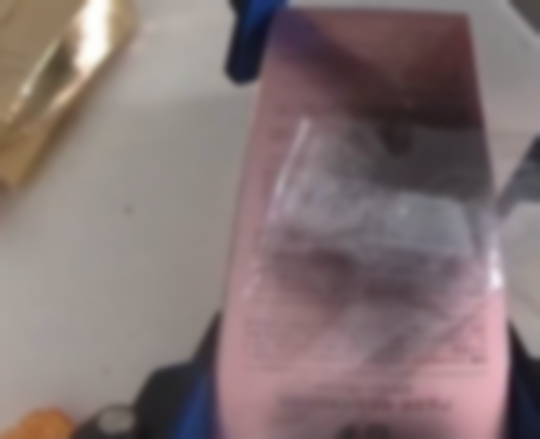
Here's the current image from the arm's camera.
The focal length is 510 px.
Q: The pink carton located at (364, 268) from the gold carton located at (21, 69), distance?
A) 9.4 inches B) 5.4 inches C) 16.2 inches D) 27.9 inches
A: B
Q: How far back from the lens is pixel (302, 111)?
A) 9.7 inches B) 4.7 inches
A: B
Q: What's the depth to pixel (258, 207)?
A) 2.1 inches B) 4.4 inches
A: B
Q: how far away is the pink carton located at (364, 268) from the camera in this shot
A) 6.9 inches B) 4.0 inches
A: B
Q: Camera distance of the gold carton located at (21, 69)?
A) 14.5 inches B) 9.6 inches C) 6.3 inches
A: C
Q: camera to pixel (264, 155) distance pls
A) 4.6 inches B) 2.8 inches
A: A
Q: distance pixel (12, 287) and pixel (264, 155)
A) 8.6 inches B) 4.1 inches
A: B
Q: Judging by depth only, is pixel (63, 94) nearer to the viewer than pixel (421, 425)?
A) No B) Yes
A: A
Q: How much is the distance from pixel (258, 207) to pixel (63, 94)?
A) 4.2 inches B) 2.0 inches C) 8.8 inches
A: A
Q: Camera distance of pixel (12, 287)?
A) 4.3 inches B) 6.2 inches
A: B
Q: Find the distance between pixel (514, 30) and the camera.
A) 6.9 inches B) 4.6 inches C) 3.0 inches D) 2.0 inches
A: A
